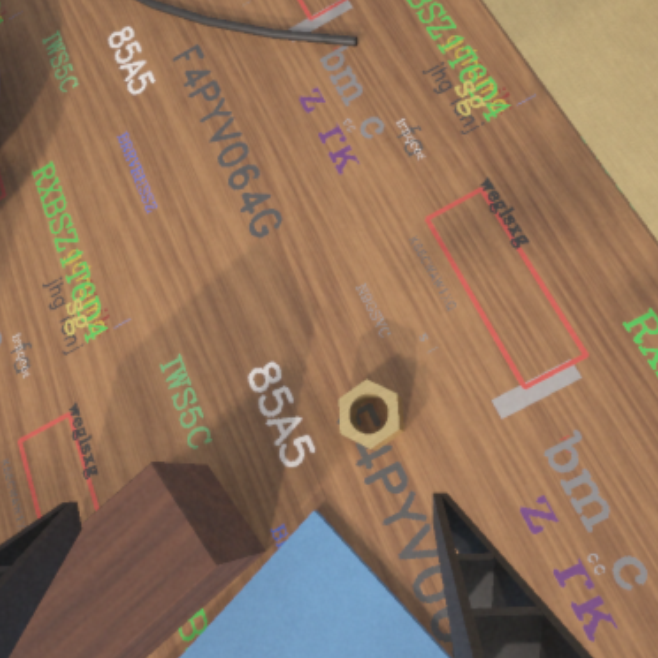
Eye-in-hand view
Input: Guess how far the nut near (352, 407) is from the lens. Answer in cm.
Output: 20.4
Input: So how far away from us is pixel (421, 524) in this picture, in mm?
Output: 196
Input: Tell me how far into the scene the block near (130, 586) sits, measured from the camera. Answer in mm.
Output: 179
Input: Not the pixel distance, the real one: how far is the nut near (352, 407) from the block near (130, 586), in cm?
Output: 8.2
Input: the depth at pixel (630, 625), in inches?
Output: 6.8
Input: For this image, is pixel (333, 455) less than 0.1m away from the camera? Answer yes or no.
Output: no
